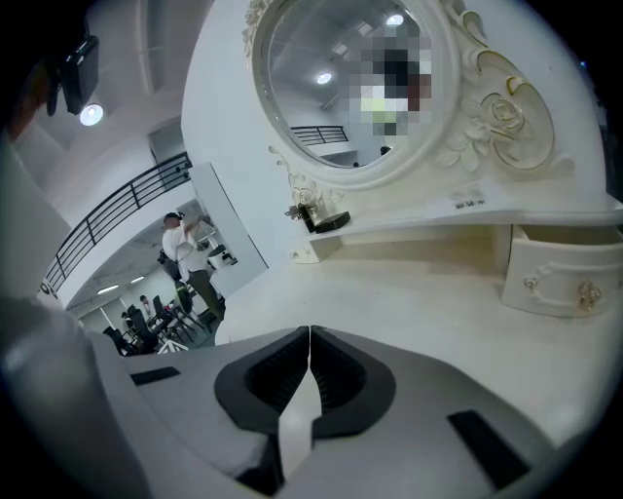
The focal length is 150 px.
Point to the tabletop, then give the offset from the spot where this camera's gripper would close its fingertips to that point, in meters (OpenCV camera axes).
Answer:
(409, 293), offset (0.145, 0.006, 0.073)

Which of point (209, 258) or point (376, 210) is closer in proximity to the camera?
point (376, 210)

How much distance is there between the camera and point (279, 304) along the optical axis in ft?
1.083

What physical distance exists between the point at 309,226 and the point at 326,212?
0.317ft

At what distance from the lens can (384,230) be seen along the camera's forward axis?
331 millimetres

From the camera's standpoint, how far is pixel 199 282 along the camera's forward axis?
1848mm

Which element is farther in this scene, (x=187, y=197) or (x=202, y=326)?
(x=187, y=197)

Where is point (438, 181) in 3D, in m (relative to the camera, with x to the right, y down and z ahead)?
(0.221, -0.123, 0.192)

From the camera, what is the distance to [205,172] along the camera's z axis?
1.273 m

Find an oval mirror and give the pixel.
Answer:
[360,79]

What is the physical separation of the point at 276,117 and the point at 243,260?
1.400 m

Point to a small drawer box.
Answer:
(565, 278)

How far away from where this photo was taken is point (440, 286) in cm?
15.8

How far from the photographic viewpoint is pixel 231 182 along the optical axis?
43.04 inches

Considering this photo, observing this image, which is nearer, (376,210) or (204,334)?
(376,210)

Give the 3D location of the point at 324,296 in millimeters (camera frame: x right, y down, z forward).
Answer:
(25, 86, 276)

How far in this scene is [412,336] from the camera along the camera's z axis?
5.04 inches

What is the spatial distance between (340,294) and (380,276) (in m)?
0.080

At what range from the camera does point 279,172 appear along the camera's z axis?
1.654 ft

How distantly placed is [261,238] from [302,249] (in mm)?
913
